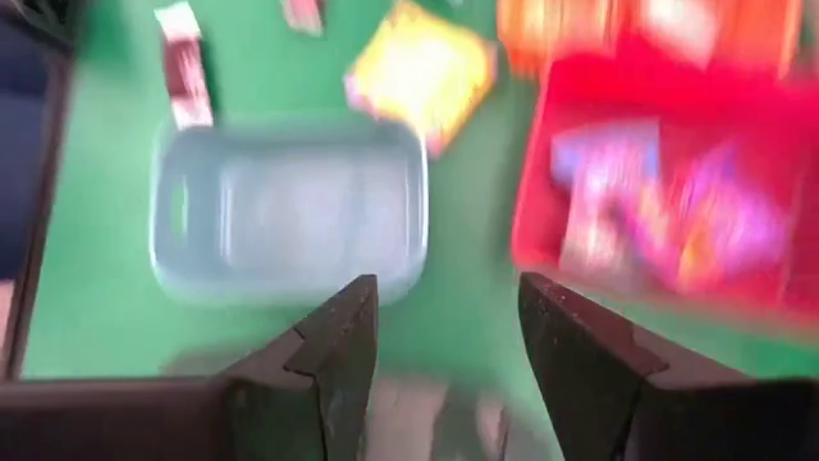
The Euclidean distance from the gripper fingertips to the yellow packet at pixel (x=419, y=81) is 0.206 m.
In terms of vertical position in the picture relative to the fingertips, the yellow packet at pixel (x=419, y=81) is further up.
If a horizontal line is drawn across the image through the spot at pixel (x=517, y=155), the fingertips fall below it.
